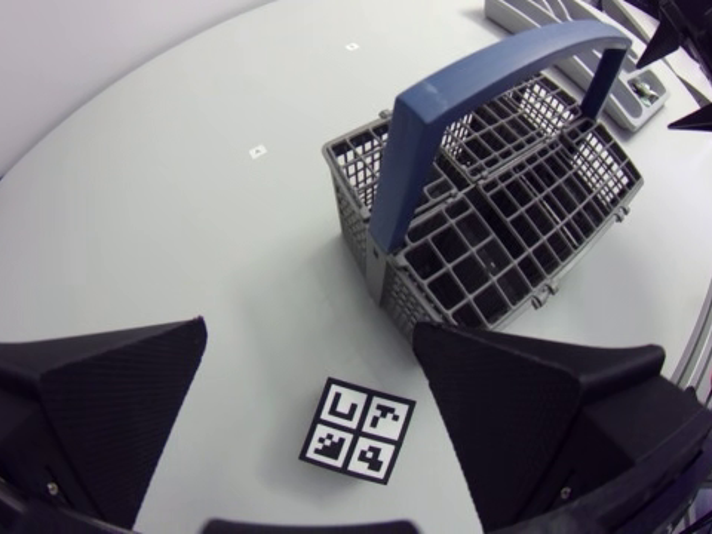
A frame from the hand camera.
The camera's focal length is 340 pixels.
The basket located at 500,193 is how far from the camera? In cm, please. 18.8 cm
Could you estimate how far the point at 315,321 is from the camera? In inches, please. 11.2 in
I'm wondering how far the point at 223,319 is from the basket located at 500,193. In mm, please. 247 mm
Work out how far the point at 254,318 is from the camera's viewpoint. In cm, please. 28.6 cm
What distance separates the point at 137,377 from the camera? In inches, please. 2.4 in
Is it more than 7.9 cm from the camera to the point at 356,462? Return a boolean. true
